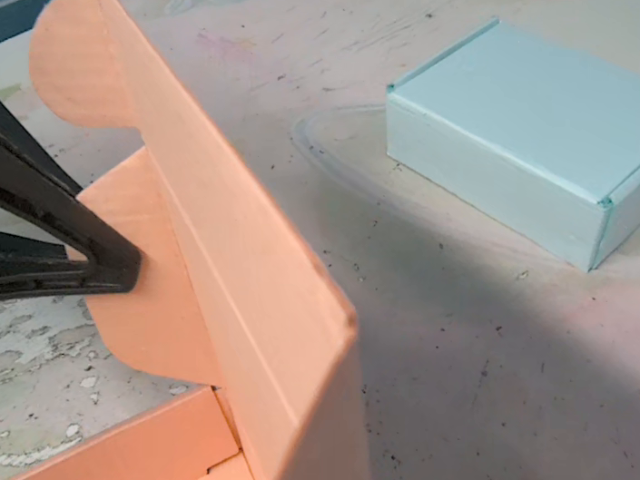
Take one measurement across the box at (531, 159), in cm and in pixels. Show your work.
Actual span ≈ 11.4 cm
Edge pixels: (506, 225), (574, 50)
Span in the image = √((574 - 506)² + (225 - 50)²) = 188 px
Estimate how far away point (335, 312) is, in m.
0.065
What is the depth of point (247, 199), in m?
0.089
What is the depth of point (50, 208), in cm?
18.4
